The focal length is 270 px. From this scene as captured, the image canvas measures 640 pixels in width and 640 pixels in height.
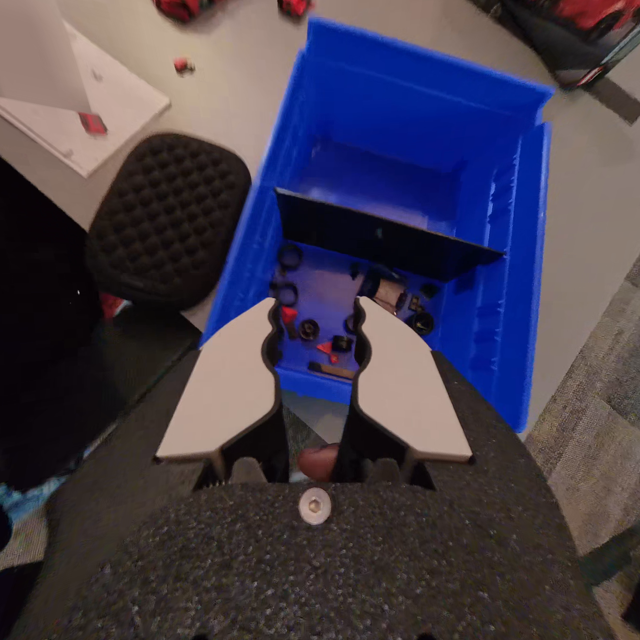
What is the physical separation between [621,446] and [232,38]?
1.652 metres

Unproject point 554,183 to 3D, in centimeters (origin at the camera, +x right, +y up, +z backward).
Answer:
(29.1, 17.1, -33.7)

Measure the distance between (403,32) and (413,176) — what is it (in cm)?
21.1

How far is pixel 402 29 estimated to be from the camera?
0.353 metres

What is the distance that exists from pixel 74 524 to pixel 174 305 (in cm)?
23.0

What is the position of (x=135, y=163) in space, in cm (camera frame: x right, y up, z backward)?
(-18.2, 15.5, -26.6)

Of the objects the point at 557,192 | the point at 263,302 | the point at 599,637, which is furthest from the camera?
the point at 557,192

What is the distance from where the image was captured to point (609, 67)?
0.344 metres

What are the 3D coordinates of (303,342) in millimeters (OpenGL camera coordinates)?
(-17, -22, -270)

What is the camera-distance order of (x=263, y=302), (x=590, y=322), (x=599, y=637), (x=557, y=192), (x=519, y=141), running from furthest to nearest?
1. (x=557, y=192)
2. (x=590, y=322)
3. (x=519, y=141)
4. (x=263, y=302)
5. (x=599, y=637)

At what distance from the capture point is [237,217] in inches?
10.81

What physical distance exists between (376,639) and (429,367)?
6.3 cm

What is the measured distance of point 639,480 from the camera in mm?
1014

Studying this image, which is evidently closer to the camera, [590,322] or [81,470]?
[81,470]

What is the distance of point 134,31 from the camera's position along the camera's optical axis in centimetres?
31.1

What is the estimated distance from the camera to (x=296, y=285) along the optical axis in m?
0.279

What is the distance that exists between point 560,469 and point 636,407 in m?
0.420

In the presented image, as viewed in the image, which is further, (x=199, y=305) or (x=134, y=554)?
(x=199, y=305)

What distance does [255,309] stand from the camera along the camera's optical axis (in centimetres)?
11.5

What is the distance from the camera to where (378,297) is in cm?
28.3

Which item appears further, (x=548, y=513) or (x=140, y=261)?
(x=140, y=261)

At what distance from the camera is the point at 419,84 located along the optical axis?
0.790 feet

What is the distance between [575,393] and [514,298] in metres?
1.229
